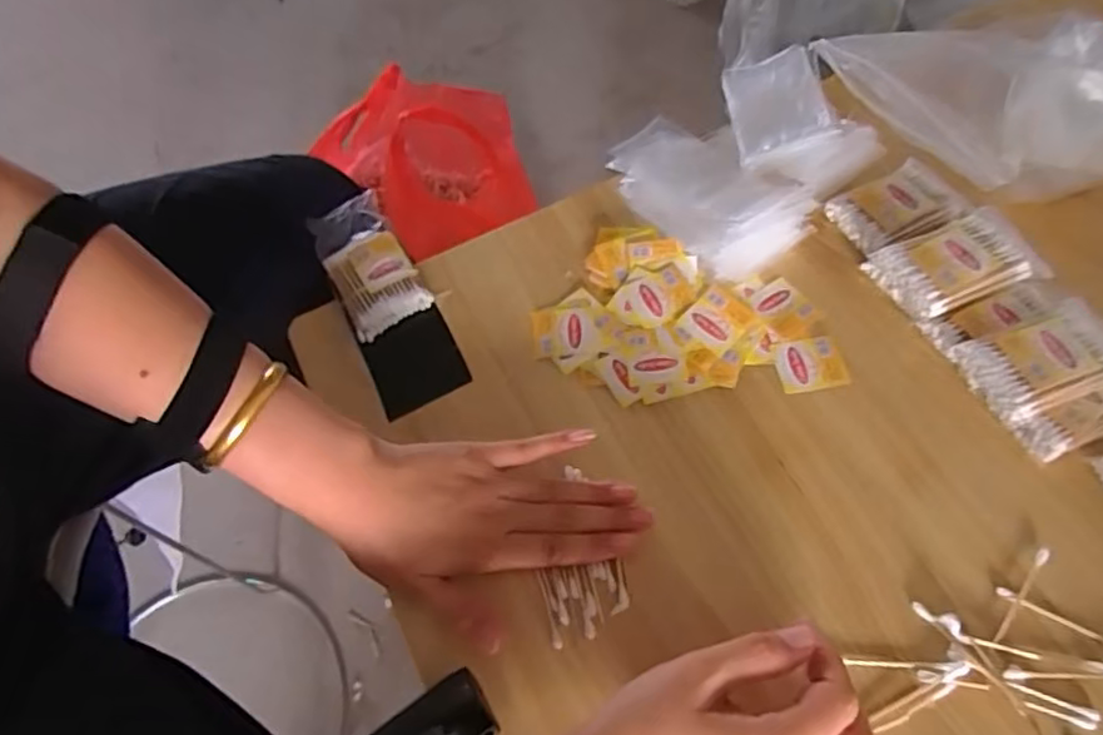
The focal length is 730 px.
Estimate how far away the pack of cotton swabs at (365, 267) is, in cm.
55.1
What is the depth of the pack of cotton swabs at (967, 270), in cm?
48.5
